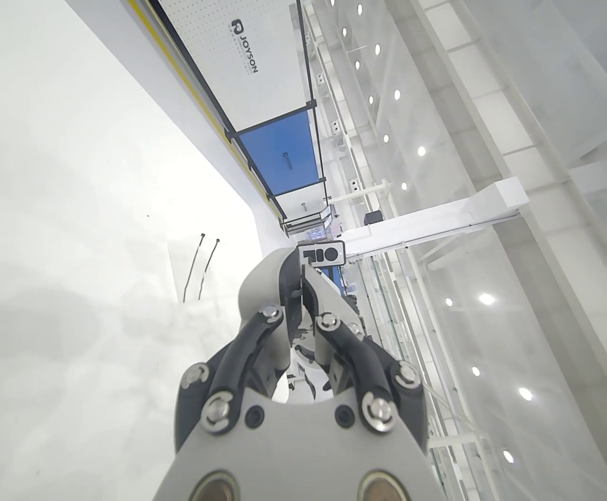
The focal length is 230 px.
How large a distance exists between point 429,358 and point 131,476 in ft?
18.834

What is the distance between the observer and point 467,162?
3007 millimetres

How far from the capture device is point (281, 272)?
11.1cm

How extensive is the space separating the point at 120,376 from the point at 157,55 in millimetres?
2152

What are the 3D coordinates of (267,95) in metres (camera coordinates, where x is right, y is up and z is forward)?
(-0.292, 1.570, 1.957)

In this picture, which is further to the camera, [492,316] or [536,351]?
[492,316]

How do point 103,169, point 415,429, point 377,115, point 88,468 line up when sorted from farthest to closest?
point 377,115, point 103,169, point 88,468, point 415,429

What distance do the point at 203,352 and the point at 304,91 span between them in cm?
240.7

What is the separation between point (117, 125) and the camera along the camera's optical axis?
262mm

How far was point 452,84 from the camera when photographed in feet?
9.668

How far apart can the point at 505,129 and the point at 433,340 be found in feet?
12.340

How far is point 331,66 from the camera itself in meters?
5.084

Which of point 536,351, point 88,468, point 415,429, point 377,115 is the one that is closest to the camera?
point 415,429

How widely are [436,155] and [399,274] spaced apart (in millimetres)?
2539

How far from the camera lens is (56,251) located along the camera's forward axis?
0.172m

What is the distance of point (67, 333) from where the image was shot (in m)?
0.165

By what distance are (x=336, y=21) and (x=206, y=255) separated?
707.3 centimetres

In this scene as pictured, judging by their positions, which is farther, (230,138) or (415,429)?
(230,138)

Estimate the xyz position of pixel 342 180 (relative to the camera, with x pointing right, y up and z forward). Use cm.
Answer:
(101.3, 198.6, 501.2)

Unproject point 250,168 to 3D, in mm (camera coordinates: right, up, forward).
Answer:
(-624, 1255, 2763)

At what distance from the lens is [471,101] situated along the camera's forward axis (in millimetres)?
2551

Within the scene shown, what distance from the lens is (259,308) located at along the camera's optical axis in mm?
104

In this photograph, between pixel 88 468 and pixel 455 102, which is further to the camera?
pixel 455 102
